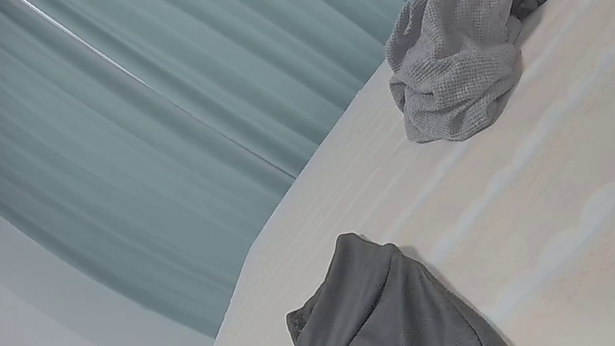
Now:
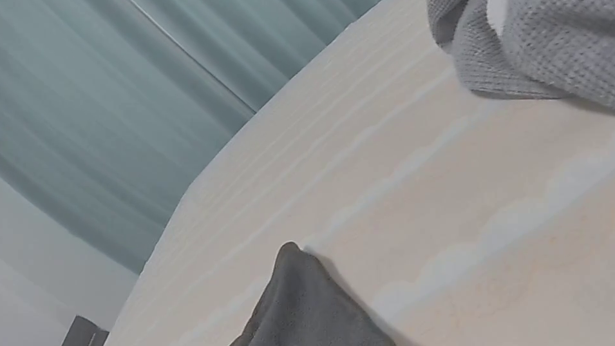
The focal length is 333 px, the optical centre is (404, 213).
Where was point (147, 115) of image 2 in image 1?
[200, 194]
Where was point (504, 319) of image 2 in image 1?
[417, 224]
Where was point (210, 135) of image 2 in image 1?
[259, 200]
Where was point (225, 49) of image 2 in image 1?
[257, 128]
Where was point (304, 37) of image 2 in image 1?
[322, 106]
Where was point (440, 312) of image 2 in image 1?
[400, 232]
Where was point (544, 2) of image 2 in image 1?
[414, 108]
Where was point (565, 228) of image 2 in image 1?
[435, 188]
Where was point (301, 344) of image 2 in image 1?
[352, 266]
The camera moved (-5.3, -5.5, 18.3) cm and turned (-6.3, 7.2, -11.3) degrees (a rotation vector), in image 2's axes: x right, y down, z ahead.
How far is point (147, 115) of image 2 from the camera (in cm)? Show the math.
Same point in image 1: (200, 194)
Lens distortion: too large to triangulate
Estimated depth ≈ 131.3 cm
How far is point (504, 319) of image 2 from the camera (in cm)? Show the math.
Same point in image 1: (417, 224)
Lens distortion: small
With the camera's turn undone = (417, 224) rotated by (6.3, -7.2, 11.3) degrees = (376, 186)
Disparity in y = 186 − 319 = -133 px
Pixels from centre = 186 − 213 = -27 px
Depth = (focal length × move down − pixels from centre × move ahead) ÷ disparity = (333 × (-5.5) − (-27) × 18.3) ÷ (-133) = (-1831.5 − (-494.1)) ÷ (-133) = -1337.4 ÷ (-133) = 10.1 cm
